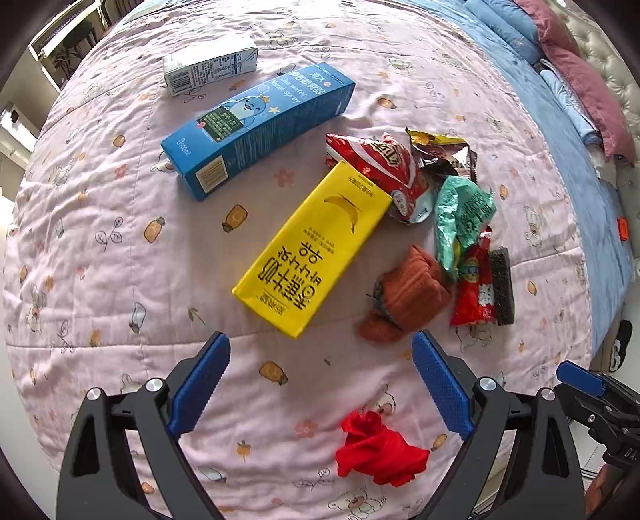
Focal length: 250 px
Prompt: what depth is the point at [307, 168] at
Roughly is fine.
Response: 0.21 m.

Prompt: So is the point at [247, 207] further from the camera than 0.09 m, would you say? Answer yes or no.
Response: Yes.

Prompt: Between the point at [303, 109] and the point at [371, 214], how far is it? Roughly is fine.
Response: 0.11 m.

